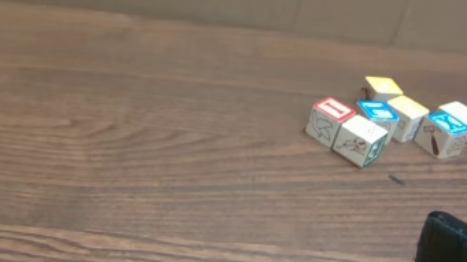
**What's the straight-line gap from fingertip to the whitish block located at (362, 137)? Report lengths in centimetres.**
31.8 cm

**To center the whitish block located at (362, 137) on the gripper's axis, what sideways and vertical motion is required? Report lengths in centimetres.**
right: 15.4 cm, down: 13.8 cm

